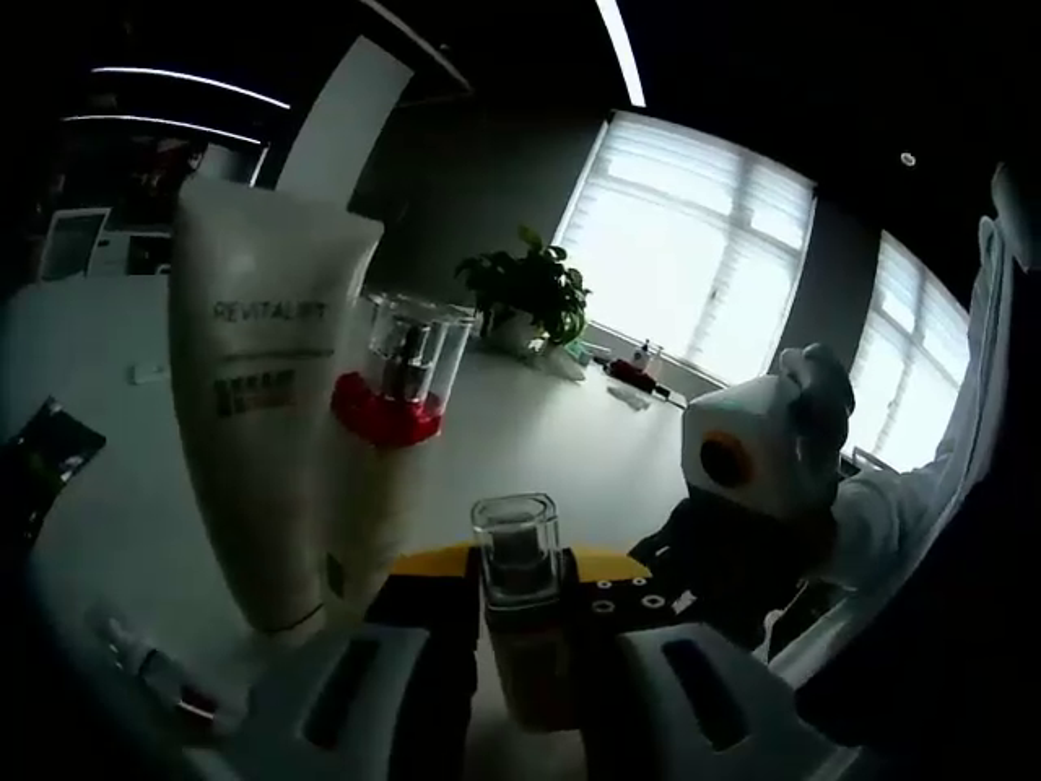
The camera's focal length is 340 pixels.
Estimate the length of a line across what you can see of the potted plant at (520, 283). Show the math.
Actual size ≈ 30.1 cm
Edges: (504, 251), (550, 344)
Apparent size = √((550 - 504)² + (344 - 251)²) = 104 px
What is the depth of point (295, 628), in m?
0.094
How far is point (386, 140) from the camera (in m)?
2.435
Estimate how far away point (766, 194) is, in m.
1.741
